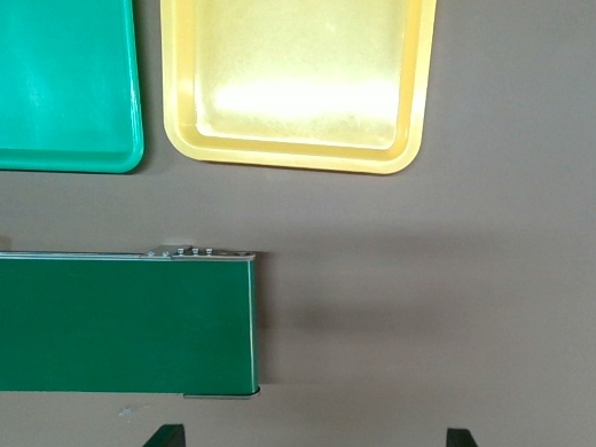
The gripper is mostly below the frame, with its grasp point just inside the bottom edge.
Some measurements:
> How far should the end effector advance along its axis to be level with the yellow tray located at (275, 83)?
The fingertips would come level with the yellow tray located at (275, 83) after a forward move of 33.2 centimeters.
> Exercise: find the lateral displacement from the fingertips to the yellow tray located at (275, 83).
The side offset from the fingertips to the yellow tray located at (275, 83) works out to 6.4 centimeters left.
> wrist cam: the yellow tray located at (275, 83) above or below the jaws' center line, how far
Measured in the wrist cam image, the yellow tray located at (275, 83)'s vertical distance from the end effector's aim line is 22.8 centimeters up.
